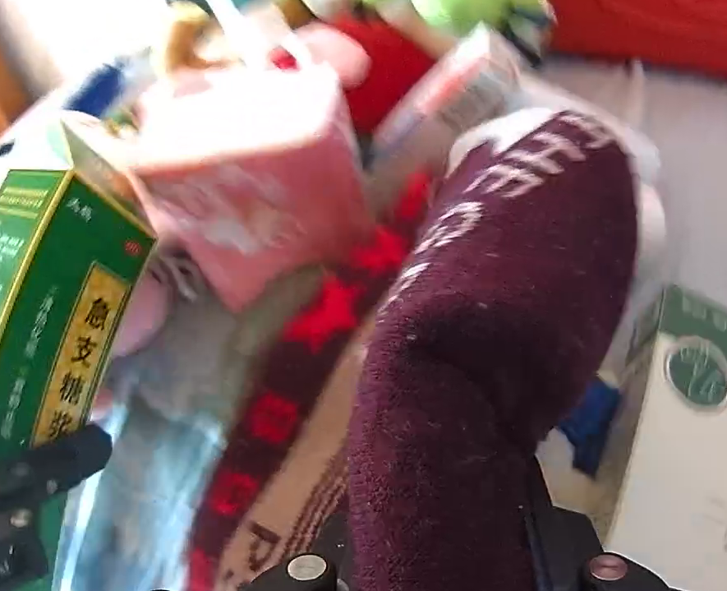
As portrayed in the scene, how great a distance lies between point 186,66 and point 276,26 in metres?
0.088

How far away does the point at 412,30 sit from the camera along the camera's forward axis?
27.5 centimetres

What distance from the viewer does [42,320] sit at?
0.142 metres

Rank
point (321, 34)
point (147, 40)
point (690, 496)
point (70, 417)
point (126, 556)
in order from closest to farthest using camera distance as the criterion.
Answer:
point (690, 496) < point (70, 417) < point (126, 556) < point (321, 34) < point (147, 40)

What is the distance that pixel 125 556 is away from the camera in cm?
20.6

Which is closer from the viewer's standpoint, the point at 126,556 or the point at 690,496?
the point at 690,496

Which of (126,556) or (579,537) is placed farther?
(126,556)

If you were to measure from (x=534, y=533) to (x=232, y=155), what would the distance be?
0.157 meters

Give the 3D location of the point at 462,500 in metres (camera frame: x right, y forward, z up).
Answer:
(0.016, 0.079, -0.034)

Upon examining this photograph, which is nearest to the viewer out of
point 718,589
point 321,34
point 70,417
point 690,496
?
point 718,589

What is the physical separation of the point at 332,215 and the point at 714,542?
0.185 metres

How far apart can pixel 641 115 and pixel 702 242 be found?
12.6 centimetres

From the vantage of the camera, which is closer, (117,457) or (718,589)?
(718,589)

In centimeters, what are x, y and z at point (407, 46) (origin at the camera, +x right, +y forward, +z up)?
(2.1, 27.9, 15.0)

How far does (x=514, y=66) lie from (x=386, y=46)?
0.315 ft

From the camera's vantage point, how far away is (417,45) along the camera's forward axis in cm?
27.9

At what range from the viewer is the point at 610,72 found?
0.342 metres

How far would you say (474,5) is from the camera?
247 mm

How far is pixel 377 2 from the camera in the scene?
26.8 cm

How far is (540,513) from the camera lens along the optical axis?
3.38 inches

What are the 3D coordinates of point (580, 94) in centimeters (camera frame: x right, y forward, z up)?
(15.3, 32.9, 15.2)

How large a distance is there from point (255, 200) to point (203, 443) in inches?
4.60

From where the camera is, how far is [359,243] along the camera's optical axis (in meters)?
0.214
